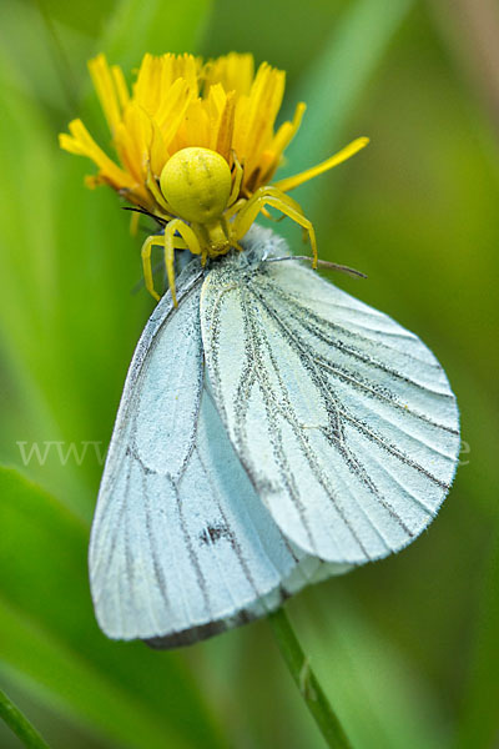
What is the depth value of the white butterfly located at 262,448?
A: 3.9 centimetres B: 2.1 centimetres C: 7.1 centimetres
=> C
